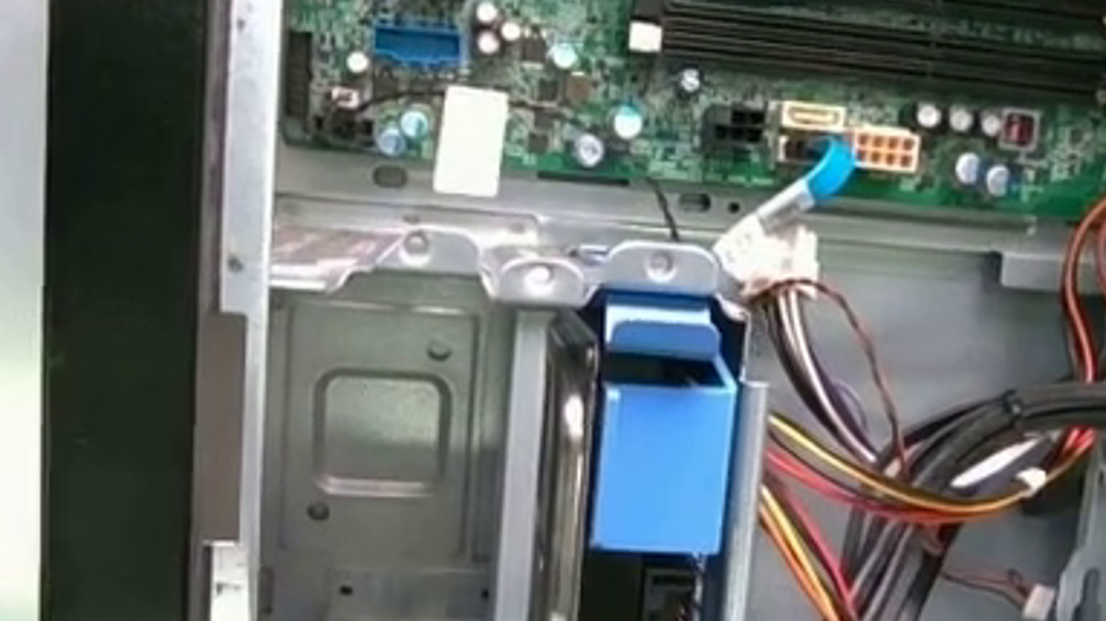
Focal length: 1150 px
Let's figure out how wide the blocky blue latch @ (671, 391) is.

For the blocky blue latch @ (671, 391), the width is 0.8 inches.

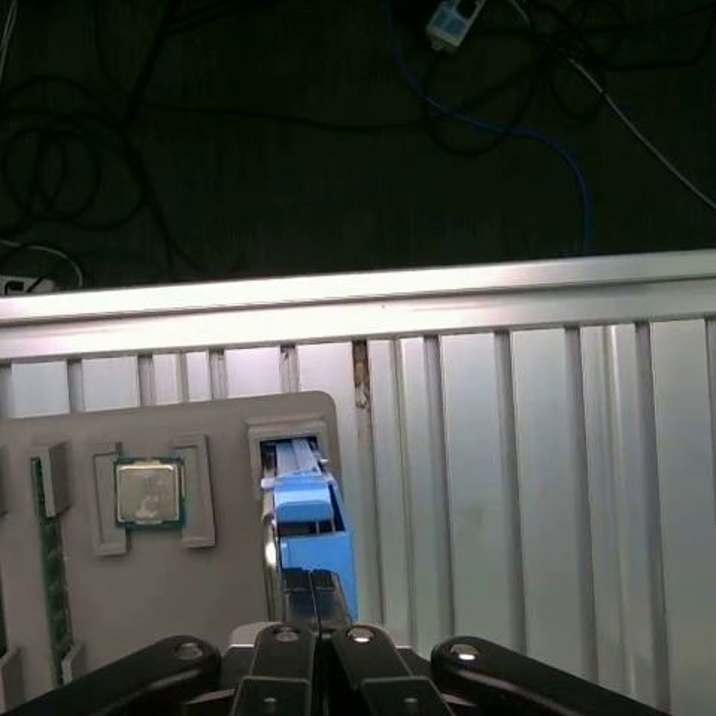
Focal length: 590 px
Let's figure out how wide the processor chip is.

For the processor chip, the width is 1.4 inches.

